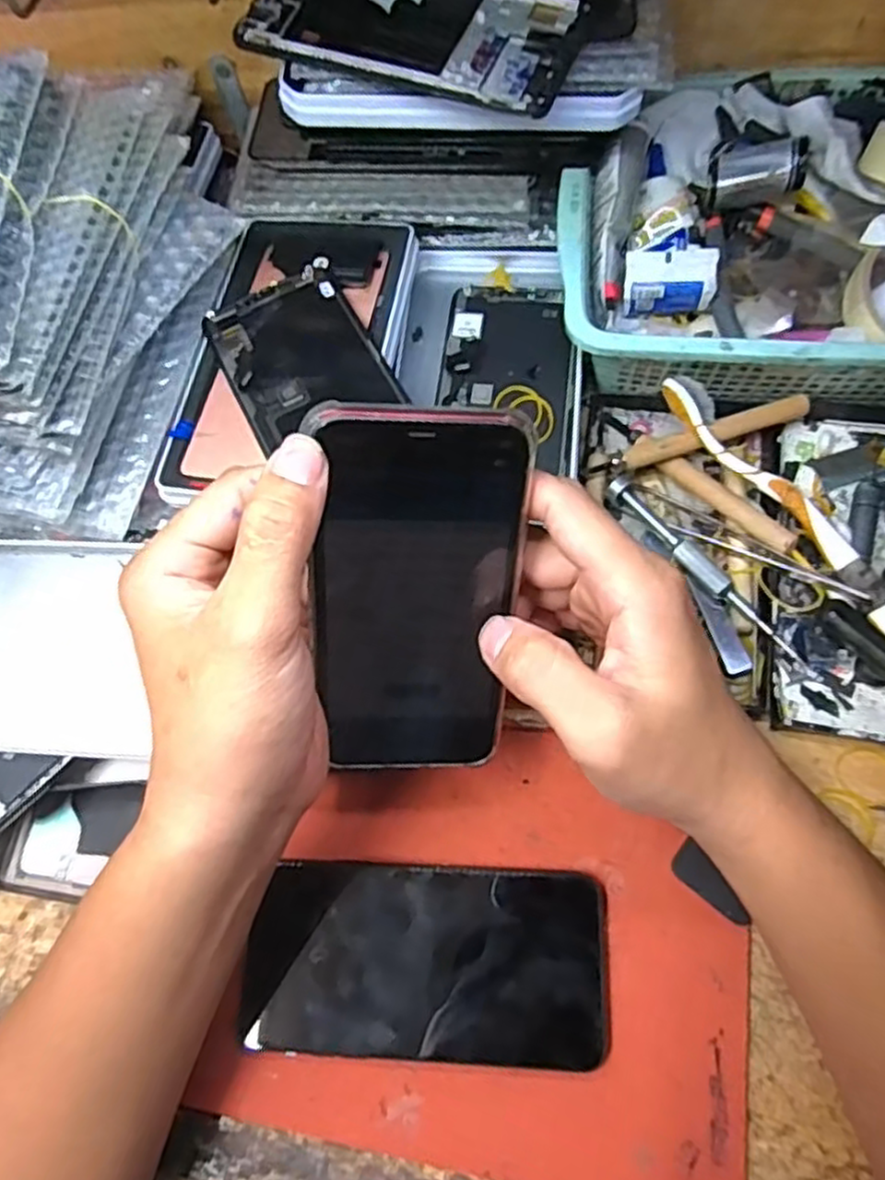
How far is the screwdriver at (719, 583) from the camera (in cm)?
36.9
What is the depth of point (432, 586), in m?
0.27
